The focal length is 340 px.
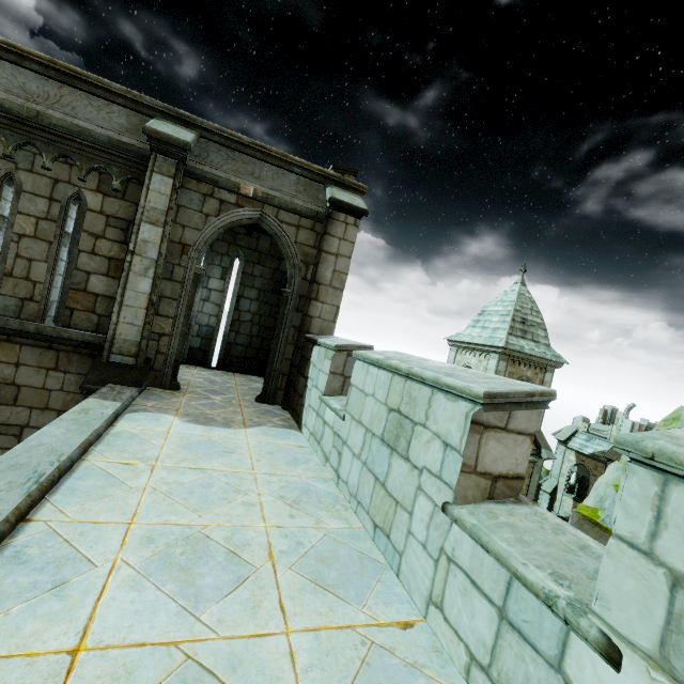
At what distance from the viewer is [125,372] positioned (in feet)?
20.4

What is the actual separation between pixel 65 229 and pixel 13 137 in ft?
5.20

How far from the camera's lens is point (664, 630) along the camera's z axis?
127 centimetres

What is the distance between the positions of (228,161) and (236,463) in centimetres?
590

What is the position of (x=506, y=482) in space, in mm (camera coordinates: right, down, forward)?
(1202, 1030, 2506)

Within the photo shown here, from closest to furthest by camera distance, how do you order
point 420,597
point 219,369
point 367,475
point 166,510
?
point 420,597 → point 166,510 → point 367,475 → point 219,369

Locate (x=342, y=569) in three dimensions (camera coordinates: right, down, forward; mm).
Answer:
(4, 1808, 2723)

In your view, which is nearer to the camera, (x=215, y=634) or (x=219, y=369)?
(x=215, y=634)

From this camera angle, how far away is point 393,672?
1951 mm

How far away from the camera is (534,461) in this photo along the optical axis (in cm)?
2214

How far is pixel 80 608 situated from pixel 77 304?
6058 millimetres

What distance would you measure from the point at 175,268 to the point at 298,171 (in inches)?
129

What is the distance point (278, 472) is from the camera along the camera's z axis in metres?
4.19

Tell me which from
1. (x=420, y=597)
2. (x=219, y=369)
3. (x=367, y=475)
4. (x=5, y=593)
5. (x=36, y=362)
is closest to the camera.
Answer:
(x=5, y=593)

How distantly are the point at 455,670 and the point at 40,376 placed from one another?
759cm

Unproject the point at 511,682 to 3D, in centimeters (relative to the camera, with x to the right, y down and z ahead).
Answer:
(87, 175, 176)

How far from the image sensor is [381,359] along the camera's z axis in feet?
12.4

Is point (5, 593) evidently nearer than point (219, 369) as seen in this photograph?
Yes

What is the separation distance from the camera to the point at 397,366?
342 centimetres

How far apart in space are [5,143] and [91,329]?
3.32 meters

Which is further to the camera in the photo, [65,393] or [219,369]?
[219,369]

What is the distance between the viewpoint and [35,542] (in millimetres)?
2289

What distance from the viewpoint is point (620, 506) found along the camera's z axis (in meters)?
1.50
